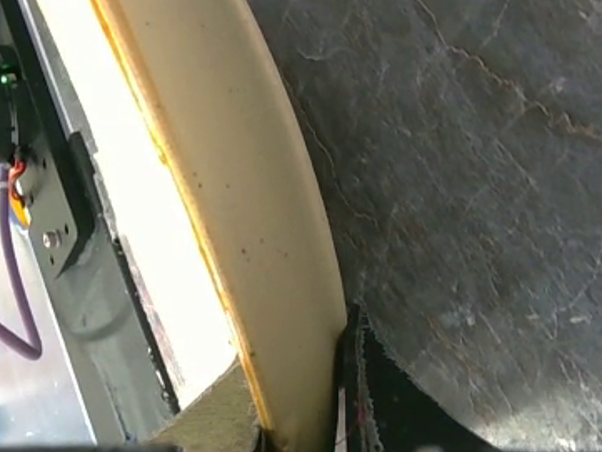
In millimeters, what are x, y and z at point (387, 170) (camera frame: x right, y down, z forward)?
(22, -14, 165)

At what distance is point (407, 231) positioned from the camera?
16.3 cm

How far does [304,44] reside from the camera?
0.183 m

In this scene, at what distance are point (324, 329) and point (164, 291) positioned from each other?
0.148 meters

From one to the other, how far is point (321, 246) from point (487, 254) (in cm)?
5.1

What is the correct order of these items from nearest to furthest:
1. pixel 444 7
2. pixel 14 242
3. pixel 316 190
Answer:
1. pixel 316 190
2. pixel 444 7
3. pixel 14 242

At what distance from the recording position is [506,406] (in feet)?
0.485

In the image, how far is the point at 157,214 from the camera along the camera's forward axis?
23.1 centimetres

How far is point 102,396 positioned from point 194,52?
1.062ft

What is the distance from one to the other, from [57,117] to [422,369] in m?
0.266

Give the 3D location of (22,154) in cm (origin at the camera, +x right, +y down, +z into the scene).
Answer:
(-15.6, -4.0, 37.2)

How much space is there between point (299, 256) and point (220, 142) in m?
0.022

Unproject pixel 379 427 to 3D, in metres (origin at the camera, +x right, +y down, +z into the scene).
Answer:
(0.010, 0.025, 0.081)

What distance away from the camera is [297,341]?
0.303 feet

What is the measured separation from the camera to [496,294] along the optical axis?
0.145 meters

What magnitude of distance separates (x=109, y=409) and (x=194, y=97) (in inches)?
12.68

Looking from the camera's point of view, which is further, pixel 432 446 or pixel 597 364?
pixel 597 364

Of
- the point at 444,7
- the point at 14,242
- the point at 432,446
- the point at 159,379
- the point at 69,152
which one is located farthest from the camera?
the point at 14,242

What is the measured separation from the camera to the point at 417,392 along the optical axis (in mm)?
94

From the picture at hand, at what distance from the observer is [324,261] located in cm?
11.0

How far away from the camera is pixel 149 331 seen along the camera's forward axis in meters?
0.311

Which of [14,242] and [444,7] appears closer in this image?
[444,7]

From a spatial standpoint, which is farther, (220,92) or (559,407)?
(559,407)
